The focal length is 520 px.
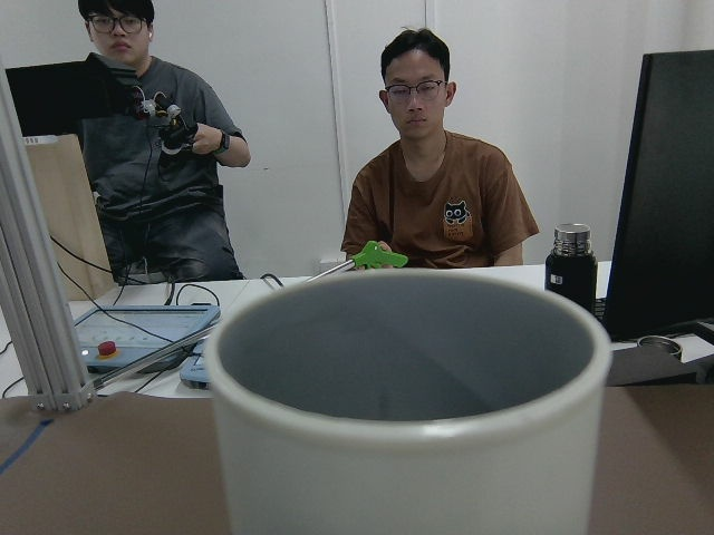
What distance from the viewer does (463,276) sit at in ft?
0.523

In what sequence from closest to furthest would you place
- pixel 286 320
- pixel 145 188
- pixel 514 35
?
pixel 286 320, pixel 145 188, pixel 514 35

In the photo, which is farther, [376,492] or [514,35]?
[514,35]

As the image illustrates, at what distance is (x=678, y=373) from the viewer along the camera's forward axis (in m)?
0.643

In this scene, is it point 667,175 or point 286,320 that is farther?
point 667,175

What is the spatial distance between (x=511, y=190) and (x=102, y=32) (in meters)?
1.268

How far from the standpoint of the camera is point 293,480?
0.313 feet

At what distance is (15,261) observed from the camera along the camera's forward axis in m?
0.554

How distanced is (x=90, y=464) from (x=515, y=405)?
51.0cm

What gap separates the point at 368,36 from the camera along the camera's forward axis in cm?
224.1

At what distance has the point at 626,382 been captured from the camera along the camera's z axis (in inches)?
24.95

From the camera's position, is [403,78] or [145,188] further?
[145,188]

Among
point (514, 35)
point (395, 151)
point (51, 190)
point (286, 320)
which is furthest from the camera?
point (514, 35)

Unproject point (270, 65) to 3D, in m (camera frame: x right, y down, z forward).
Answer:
(-0.390, -0.893, 2.293)

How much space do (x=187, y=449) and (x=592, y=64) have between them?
232.2 cm

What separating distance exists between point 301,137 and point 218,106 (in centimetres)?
79.8

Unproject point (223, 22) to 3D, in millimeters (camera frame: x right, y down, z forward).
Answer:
(-584, -1056, 2237)

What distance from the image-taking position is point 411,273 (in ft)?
0.527

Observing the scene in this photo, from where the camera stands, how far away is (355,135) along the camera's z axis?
7.817 feet

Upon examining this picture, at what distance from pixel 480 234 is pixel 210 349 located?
1.359m

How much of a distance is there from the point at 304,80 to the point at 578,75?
120.2 cm

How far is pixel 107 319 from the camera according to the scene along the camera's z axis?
1.064 meters

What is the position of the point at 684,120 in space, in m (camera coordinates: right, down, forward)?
(0.335, -0.149, 0.528)
